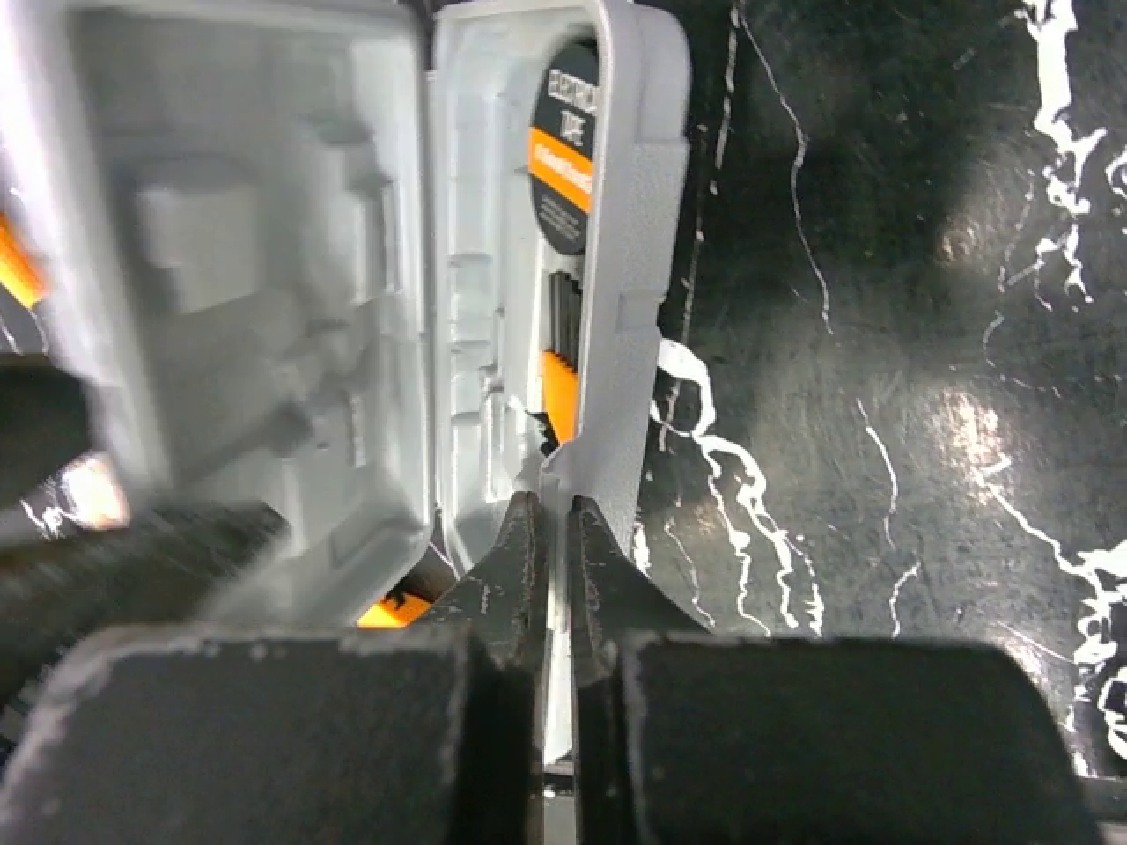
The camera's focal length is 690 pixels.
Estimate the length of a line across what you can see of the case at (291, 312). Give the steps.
Real size ≈ 12.3 cm
Endpoints: (46, 312), (655, 312)
Apparent size = 655 - 46 = 609 px
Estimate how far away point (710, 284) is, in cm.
21.8
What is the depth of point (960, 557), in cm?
22.0
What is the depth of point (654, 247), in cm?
13.9
